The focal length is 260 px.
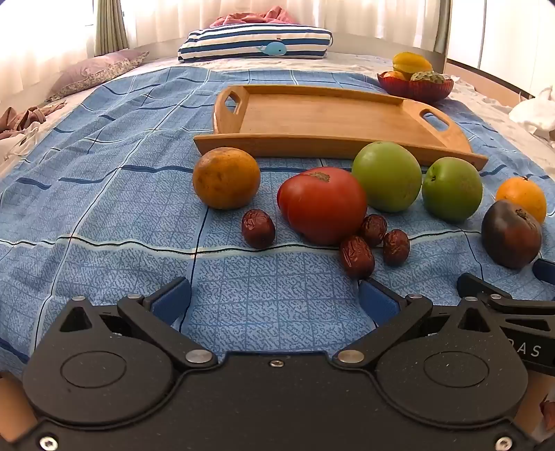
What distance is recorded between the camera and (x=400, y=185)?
0.188 metres

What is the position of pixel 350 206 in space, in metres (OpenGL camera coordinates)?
(0.048, 0.008, -0.166)

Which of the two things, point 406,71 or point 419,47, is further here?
point 419,47

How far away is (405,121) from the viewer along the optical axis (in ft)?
1.251

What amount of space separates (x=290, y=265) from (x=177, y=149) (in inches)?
8.02

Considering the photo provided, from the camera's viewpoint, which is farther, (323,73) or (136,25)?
(136,25)

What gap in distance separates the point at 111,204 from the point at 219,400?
20.8cm

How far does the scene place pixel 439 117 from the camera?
1.162 ft

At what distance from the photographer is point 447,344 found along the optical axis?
0.056 metres

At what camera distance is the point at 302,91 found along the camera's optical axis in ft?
1.464

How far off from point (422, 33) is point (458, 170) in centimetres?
188.4

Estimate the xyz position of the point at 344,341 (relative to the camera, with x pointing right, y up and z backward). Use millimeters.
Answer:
(35, -63, -120)

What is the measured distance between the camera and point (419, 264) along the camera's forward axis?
159mm

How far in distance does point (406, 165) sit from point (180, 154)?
22.6 centimetres

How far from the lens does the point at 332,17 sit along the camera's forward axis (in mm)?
1274

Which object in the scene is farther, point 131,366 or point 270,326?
point 270,326

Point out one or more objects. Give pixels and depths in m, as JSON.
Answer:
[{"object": "blue checked bedspread", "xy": [104, 194], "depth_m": 0.202}, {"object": "wooden tray", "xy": [326, 118], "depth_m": 0.357}]

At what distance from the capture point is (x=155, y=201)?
20.7 cm
